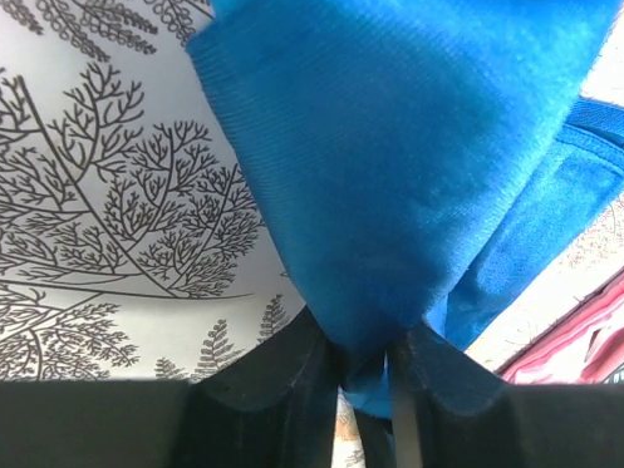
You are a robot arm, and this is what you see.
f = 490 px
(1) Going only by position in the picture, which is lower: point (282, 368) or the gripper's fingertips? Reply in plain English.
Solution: In the picture, point (282, 368) appears lower than the gripper's fingertips.
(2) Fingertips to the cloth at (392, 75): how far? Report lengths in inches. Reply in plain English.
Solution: From the end effector fingertips to the cloth at (392, 75) it is 3.2in.
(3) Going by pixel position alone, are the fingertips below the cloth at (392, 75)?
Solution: Yes.
